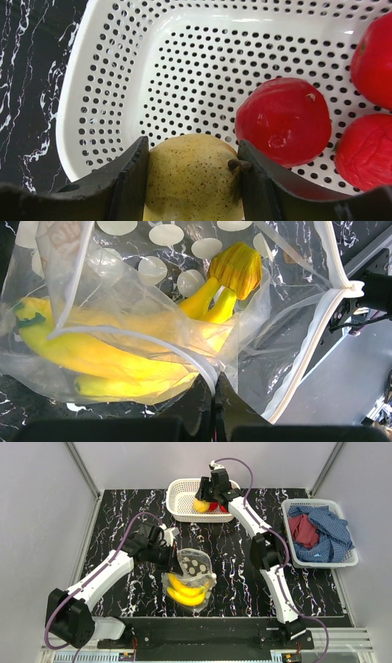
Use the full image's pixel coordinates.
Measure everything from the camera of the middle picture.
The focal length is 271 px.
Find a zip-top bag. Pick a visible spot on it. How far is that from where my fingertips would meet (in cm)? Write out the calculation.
Where the fingertips would meet: at (215, 372), depth ≈ 14.9 cm
Zip-top bag: at (169, 231), depth ≈ 24.9 cm
Forward = object depth - fingertip depth = 24.9 - 14.9 = 10.0 cm
Right of the fingertips ≈ -4.4 cm
Down from the fingertips ≈ -11.8 cm
Straight-line distance = √(forward² + right² + down²) = √(10.0² + (-4.4)² + (-11.8)²) = 16.1 cm
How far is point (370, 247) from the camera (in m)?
0.492
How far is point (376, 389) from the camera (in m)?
0.774
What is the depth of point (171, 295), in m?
0.274
